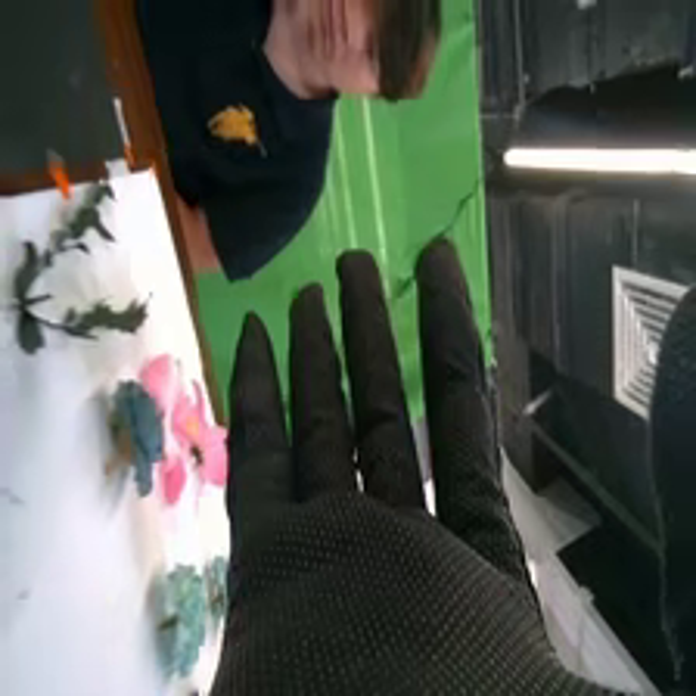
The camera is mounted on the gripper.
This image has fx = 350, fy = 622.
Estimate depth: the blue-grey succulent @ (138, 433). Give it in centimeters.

approximately 23.3 centimeters

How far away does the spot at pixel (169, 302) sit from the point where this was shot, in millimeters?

approximately 390 millimeters

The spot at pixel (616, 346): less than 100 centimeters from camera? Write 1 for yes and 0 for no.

0

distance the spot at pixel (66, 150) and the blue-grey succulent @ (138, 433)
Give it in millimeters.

approximately 124 millimeters

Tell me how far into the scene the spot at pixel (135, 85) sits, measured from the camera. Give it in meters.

approximately 0.407 meters

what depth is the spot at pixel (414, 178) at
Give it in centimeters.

approximately 141.0 centimeters

